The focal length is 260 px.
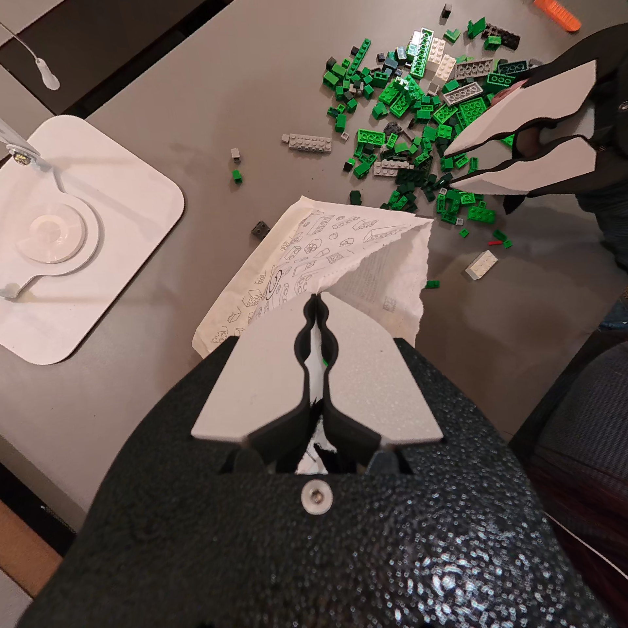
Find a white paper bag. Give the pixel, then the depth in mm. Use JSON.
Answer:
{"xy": [340, 251], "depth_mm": 176}

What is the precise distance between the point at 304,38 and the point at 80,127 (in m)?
0.271

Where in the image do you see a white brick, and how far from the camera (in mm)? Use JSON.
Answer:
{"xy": [480, 265], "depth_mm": 300}

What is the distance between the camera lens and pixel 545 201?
1.068 feet

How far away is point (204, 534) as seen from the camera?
45 millimetres

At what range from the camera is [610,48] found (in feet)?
0.545

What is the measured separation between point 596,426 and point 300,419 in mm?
304

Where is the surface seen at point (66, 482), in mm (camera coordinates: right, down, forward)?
(-236, 161, 251)

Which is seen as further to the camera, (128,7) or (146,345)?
(128,7)

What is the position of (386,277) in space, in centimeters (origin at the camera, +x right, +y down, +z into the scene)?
(4.8, -2.4, 17.4)

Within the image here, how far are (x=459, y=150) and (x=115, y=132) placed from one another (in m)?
0.343

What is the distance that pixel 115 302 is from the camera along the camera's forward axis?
10.63 inches

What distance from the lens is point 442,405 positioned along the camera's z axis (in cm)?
7.2

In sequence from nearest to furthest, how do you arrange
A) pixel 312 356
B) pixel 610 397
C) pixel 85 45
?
1. pixel 312 356
2. pixel 610 397
3. pixel 85 45

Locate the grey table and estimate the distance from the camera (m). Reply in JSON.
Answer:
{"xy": [203, 102], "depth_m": 0.296}

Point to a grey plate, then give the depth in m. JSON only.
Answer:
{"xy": [309, 142], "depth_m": 0.296}

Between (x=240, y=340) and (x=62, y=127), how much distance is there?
36.1 centimetres

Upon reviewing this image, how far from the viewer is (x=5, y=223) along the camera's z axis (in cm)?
26.1

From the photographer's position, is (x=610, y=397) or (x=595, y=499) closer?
(x=595, y=499)

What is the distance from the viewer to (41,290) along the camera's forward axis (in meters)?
0.261

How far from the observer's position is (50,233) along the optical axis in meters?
0.259
